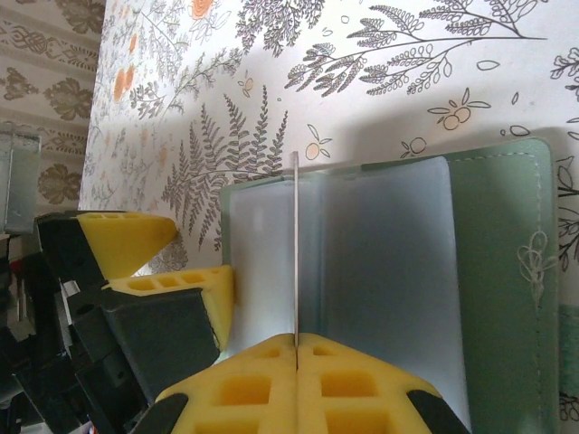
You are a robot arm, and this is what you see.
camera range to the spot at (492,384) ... 97mm.
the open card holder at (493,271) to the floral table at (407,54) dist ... 81mm.
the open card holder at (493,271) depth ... 98mm.
